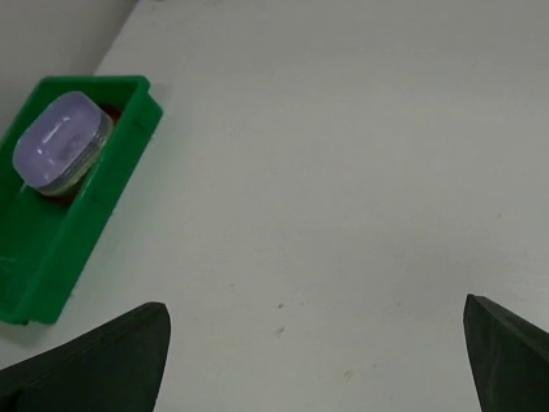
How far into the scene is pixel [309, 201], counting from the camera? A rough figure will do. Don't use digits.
Fifty-nine centimetres
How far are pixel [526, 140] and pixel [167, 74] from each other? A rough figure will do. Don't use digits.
Fifty-five centimetres
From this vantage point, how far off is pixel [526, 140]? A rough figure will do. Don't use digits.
Fifty centimetres
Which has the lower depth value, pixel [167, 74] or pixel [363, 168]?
Pixel [363, 168]
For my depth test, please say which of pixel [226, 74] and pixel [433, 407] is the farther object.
Pixel [226, 74]
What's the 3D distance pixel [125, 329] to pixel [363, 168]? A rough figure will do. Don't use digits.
Forty-eight centimetres
